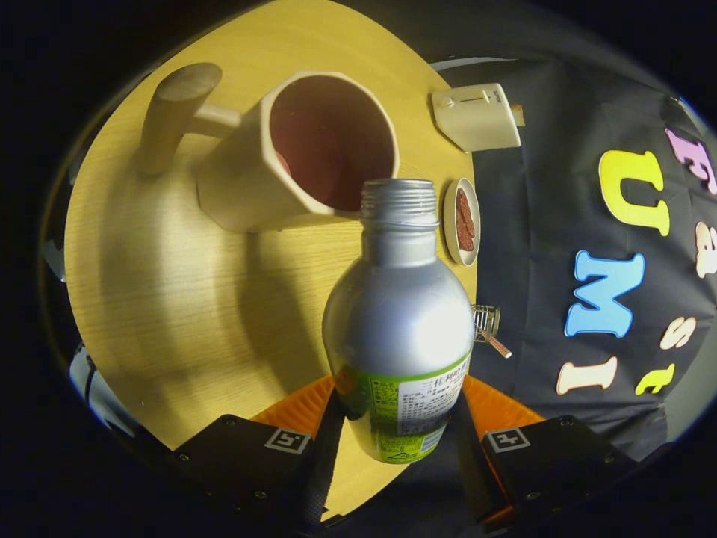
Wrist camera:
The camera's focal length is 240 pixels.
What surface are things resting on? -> A light wooden table
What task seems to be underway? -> Holding a bottle near a large mug, perhaps to pour
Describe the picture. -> A gripper holds a silver and green bottle above a wooden table with a large mug and a few small items, beside a black backdrop with colourful letters.
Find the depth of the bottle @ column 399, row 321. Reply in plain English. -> About 7.5 centimetres.
